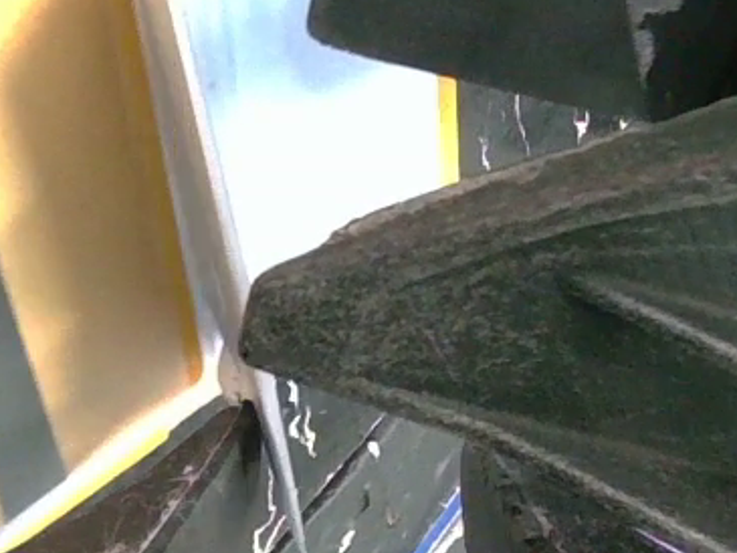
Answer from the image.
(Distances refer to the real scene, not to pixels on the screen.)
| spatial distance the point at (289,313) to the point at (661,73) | 0.107 metres. |
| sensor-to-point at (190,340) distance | 0.171 metres. |
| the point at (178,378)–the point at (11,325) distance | 0.041 metres. |
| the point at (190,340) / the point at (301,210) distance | 0.037 metres. |
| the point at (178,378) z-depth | 0.171 metres. |
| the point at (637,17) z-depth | 0.158 metres. |
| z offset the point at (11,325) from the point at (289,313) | 0.047 metres. |
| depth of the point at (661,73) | 0.165 metres. |
